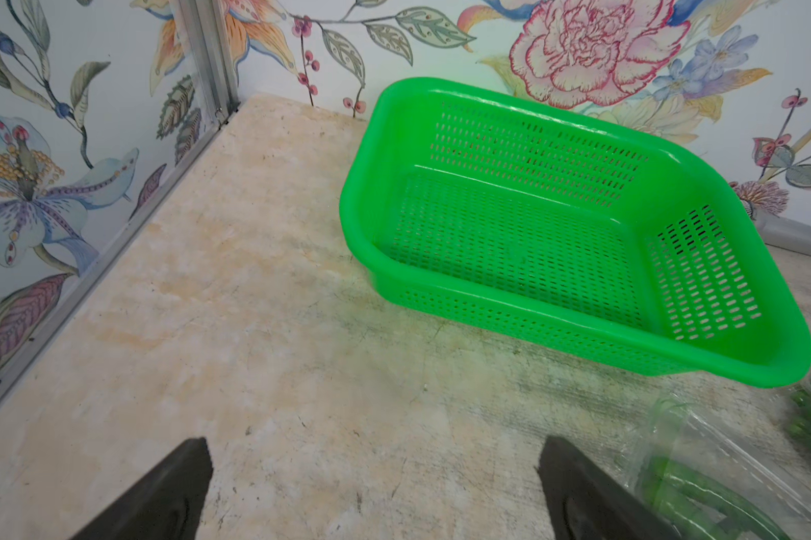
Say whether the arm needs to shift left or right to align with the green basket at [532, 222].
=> Right
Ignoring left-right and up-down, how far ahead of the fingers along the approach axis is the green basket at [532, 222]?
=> 0.33 meters
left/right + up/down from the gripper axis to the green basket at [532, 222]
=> 0.19 meters to the right, 0.06 meters down
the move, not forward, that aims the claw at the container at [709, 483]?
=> 0.25 meters to the right, 0.17 meters down
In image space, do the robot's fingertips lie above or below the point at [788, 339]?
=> Below
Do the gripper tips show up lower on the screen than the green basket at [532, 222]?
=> Yes
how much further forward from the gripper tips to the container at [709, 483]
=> 0.10 meters
